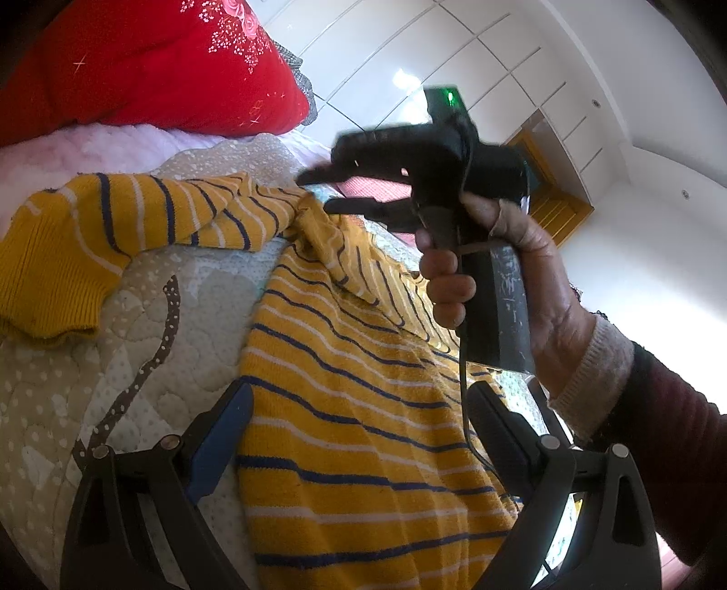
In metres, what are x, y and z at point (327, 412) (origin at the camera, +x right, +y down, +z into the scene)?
(-0.019, 0.063, 0.150)

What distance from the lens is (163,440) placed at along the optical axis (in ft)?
0.21

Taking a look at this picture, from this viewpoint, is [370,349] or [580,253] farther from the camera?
[580,253]

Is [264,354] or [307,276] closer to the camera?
[264,354]

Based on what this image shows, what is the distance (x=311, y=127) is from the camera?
1.82 metres

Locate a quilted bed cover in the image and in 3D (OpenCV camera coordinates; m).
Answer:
(150, 309), at (-0.109, 0.004, 0.115)

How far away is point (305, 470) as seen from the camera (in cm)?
10.8

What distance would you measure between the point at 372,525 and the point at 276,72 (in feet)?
1.84

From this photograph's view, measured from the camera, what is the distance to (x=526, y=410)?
496 millimetres

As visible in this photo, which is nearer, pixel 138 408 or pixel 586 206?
pixel 138 408

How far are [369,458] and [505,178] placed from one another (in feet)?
0.62

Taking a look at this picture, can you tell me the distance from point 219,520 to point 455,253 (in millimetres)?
197

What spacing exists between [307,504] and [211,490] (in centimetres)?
4.6

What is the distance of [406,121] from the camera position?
1.85 m

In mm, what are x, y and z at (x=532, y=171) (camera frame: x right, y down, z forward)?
(2276, -1732, 2882)

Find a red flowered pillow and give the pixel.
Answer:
[150,68]

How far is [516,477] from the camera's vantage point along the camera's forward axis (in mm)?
63

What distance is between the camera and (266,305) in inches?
7.08

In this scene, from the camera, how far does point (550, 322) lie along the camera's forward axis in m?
0.17
